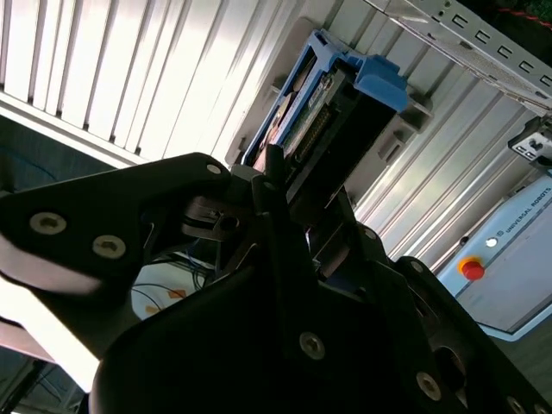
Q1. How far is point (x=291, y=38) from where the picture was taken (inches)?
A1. 16.1 in

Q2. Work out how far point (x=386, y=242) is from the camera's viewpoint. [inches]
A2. 22.1 in

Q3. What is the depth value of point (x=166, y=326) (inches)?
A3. 2.5 in

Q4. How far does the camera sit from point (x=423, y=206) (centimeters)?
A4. 52.3 cm

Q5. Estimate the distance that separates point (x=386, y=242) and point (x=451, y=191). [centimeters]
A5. 12.6 cm

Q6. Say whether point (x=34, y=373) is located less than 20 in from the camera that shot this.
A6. No

